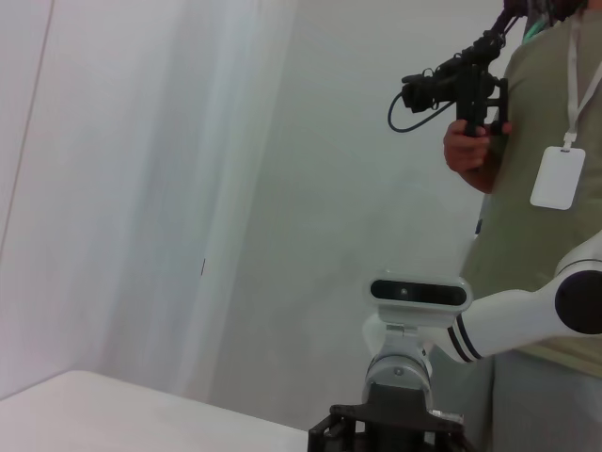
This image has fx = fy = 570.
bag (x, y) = bag not found
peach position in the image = not found
person (x, y) = (541, 188)
